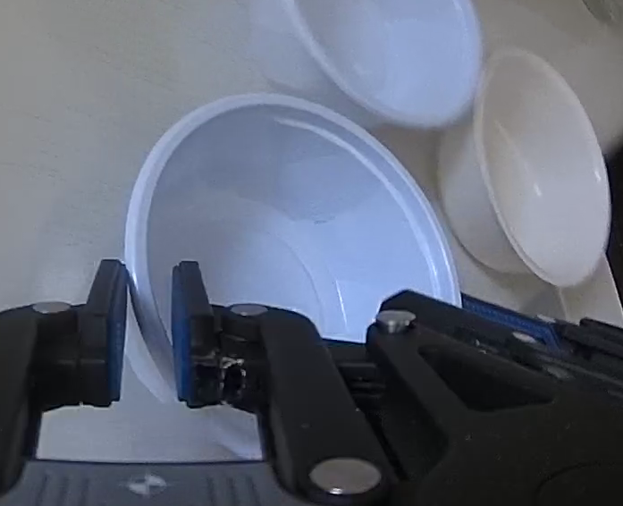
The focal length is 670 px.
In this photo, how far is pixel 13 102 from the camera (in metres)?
0.209

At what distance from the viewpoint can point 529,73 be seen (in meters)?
0.328

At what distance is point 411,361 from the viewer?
9.8cm

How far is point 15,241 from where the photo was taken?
20.3 centimetres

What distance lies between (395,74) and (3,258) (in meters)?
0.200

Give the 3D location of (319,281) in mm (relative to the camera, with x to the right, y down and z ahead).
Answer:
(3, 10, 234)

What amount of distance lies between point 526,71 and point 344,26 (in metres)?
0.100

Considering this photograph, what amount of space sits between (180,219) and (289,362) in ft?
0.395

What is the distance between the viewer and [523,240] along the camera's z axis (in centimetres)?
35.2

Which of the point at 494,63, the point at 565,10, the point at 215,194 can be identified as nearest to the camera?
the point at 215,194

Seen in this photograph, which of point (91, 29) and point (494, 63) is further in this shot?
point (494, 63)

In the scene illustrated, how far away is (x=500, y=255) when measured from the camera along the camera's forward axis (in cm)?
30.0

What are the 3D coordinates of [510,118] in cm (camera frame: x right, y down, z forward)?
(11.0, -6.7, 34.8)

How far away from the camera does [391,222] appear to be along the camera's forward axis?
0.733 feet

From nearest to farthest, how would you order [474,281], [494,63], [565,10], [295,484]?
[295,484]
[494,63]
[474,281]
[565,10]

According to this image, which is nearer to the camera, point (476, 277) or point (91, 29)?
point (91, 29)

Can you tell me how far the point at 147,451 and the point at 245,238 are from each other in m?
0.080

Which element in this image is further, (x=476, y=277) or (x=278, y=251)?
(x=476, y=277)

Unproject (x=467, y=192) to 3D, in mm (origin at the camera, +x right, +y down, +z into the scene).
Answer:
(70, -24, 292)

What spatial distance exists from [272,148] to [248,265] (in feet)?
0.131

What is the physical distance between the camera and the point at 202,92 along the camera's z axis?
256 mm

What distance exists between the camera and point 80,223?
218 mm

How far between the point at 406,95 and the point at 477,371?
0.731 feet
